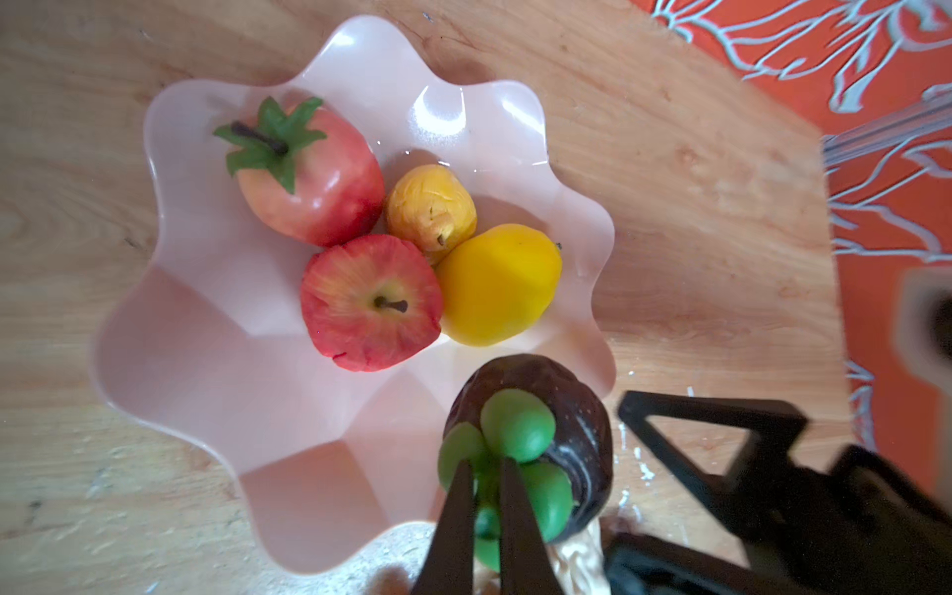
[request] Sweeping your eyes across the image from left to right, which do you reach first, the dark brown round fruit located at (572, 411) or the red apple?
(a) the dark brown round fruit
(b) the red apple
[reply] b
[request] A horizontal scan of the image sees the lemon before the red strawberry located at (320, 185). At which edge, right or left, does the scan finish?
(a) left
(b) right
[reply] a
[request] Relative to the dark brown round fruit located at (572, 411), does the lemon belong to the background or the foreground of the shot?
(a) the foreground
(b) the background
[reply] b
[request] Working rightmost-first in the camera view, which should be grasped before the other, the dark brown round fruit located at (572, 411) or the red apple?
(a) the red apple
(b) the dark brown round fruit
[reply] b
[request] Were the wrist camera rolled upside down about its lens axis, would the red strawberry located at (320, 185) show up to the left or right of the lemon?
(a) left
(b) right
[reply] b
